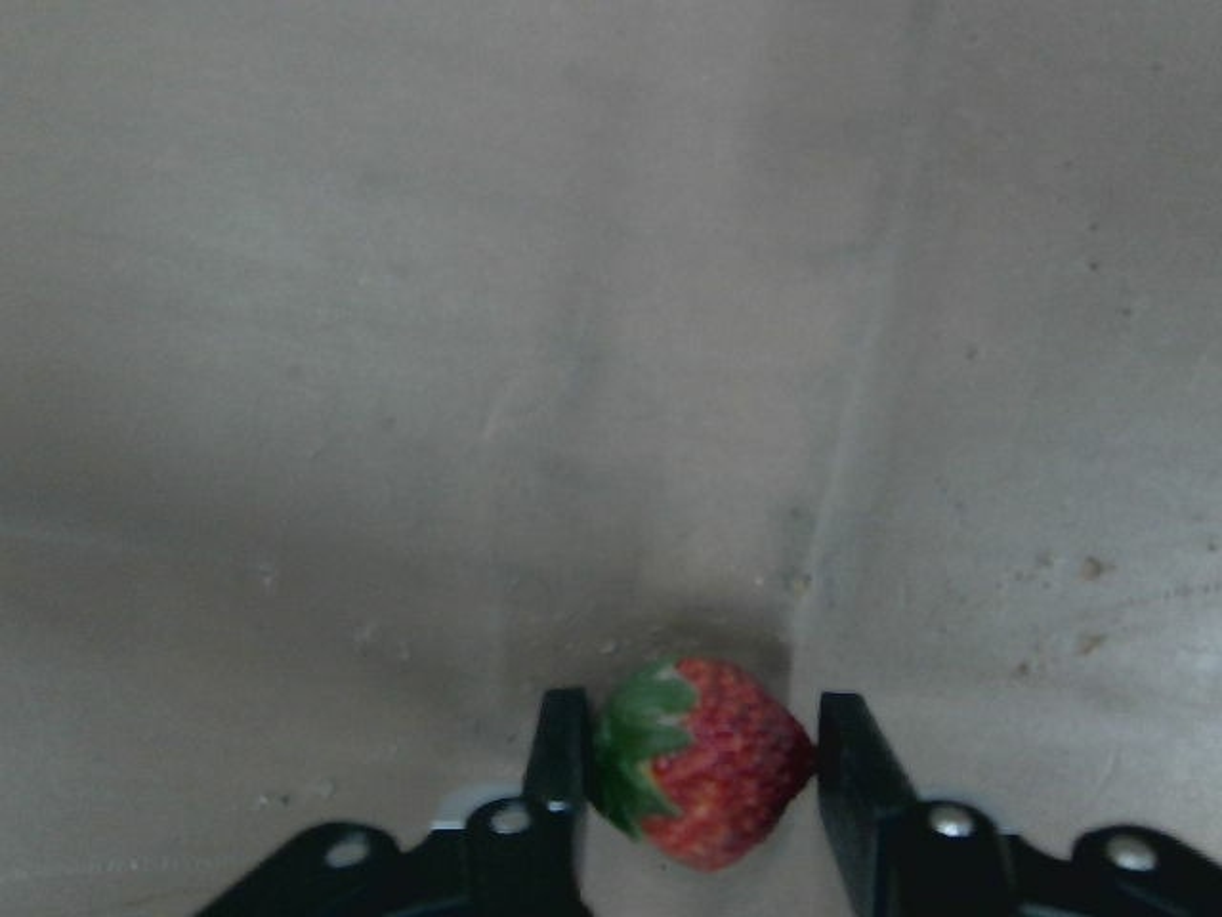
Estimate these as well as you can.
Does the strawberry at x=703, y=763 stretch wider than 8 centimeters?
nope
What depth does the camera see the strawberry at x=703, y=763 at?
about 13.4 centimeters
